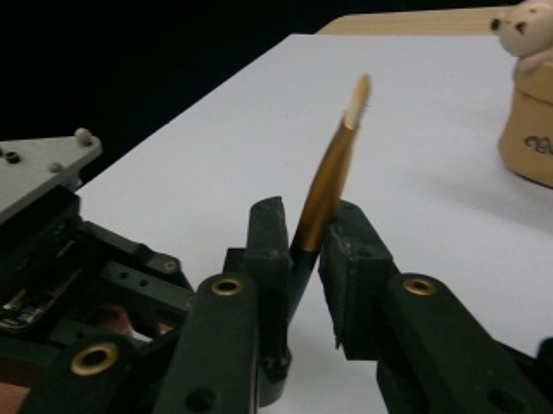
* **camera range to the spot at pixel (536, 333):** 169 millimetres.
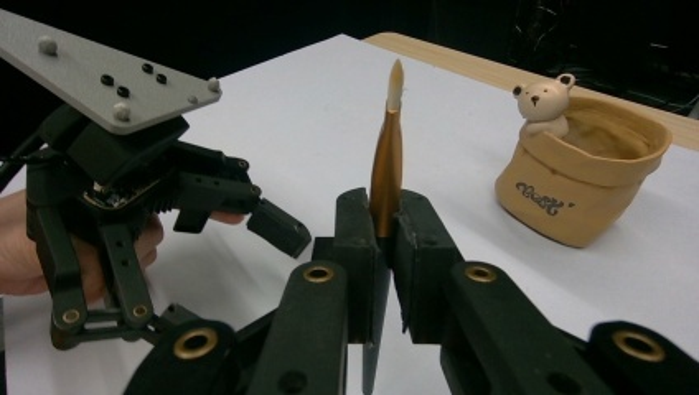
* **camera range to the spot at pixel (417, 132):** 368 millimetres.
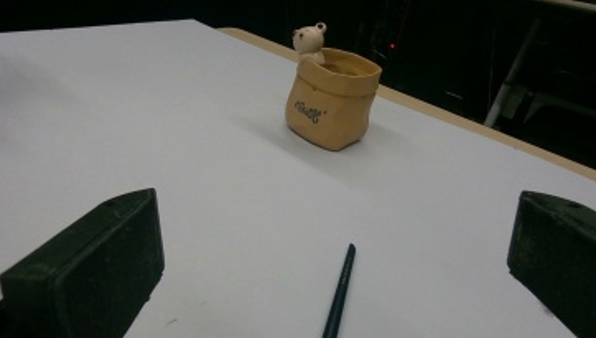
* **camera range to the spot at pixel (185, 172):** 294 millimetres.
